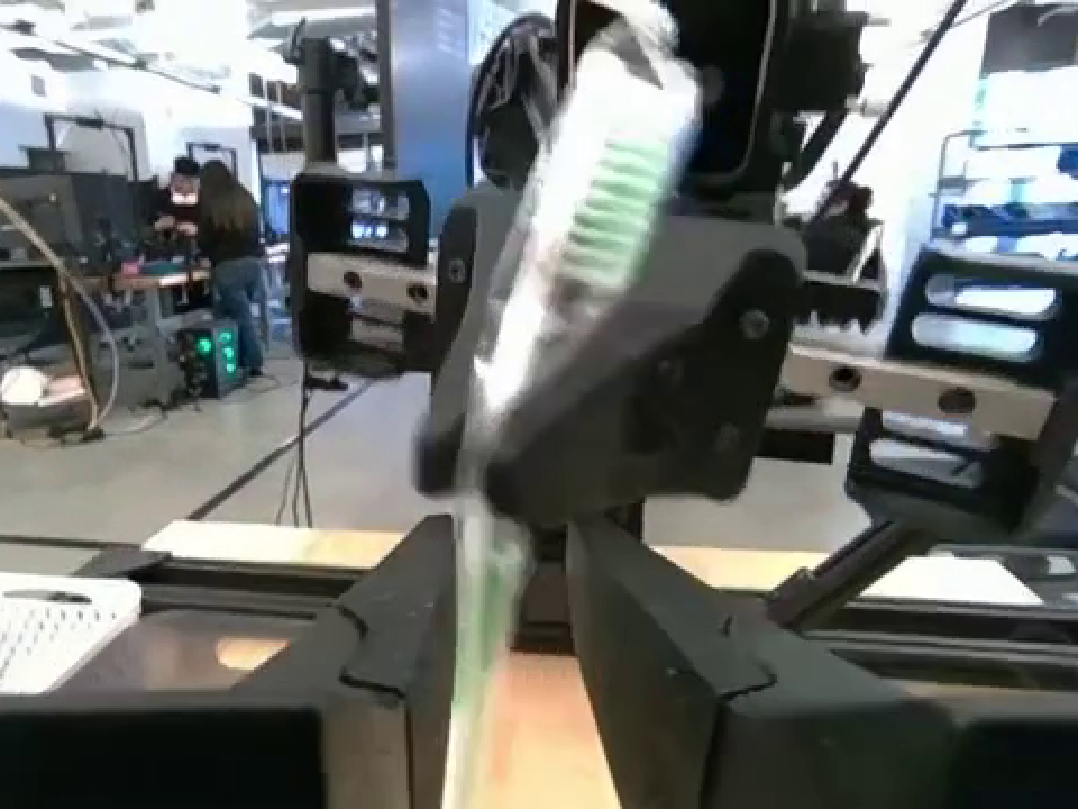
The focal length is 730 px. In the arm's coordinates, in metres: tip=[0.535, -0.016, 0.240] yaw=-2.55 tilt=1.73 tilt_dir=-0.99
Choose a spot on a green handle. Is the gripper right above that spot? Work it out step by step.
Green handle: at (488, 571)
Where the gripper would land: (506, 538)
Gap right in the image ≈ -0.003 m
Gap up in the image ≈ 0.007 m, after correcting for the viewing angle (in raw pixels, the point is below the landing spot)
Image right, in the arm's axes = (cos(yaw), sin(yaw)) = (cos(-2.55), sin(-2.55)) = (-0.830, -0.558)
Image up, in the arm's axes = (-sin(yaw), cos(yaw)) = (0.558, -0.830)
Move = gap right × image right + gap up × image up = -0.003 × (-0.830, -0.558) + 0.007 × (0.558, -0.830) = (0.006, -0.004) m
New position = tip + move = (0.535, -0.016) + (0.006, -0.004) = (0.541, -0.020) m
Distance to move = √(0.006² + (-0.004)²) = 0.007 m
Lined up (within 0.02 m)? 0.007 < 0.02, so yes
